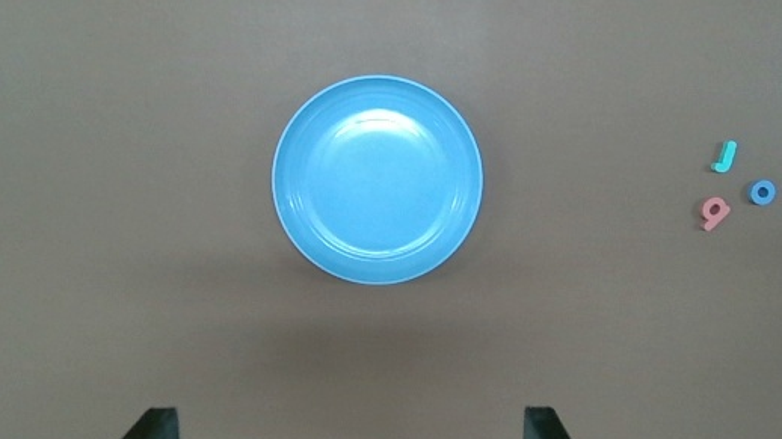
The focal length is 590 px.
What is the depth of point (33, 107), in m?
0.555
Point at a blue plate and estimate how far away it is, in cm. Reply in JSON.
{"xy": [378, 181], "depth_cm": 56.7}
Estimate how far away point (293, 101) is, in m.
0.563
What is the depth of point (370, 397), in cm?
59.7
